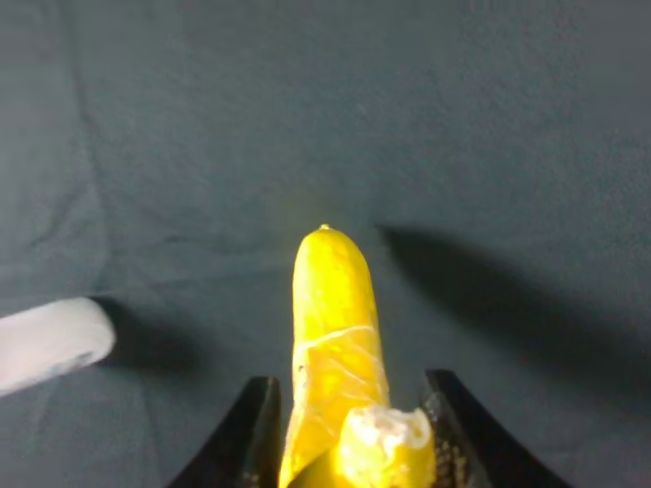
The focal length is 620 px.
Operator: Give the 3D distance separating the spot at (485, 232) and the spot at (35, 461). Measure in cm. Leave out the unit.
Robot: 32.1
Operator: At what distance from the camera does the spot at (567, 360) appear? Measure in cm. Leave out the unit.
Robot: 26.9
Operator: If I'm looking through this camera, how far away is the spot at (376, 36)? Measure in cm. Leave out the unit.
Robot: 29.0
